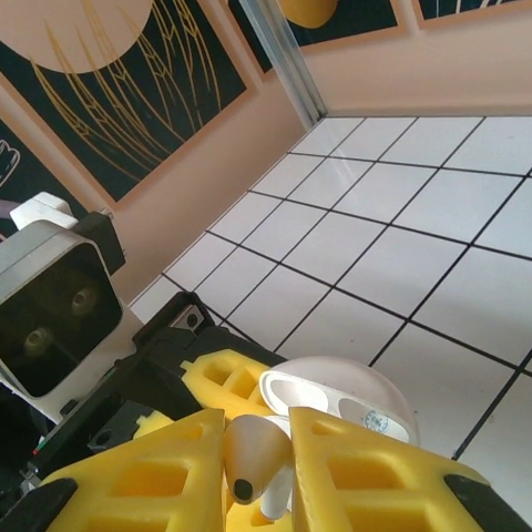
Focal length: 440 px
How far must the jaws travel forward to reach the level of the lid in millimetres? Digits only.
20
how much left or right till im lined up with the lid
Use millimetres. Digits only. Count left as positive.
-23
